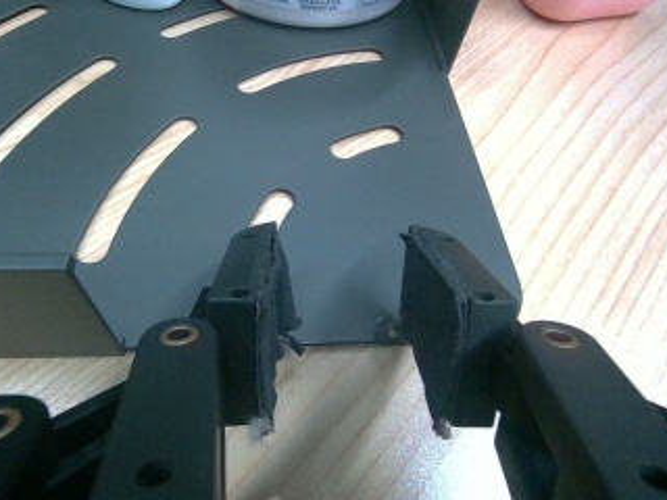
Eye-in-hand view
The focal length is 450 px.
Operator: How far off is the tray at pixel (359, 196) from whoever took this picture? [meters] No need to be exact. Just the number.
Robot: 0.13
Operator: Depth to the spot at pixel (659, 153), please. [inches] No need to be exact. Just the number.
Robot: 6
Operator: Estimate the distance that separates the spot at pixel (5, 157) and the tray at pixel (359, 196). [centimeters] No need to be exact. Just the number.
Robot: 10
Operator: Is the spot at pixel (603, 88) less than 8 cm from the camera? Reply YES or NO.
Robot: NO
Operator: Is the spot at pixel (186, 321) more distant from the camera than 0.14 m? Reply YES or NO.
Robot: NO
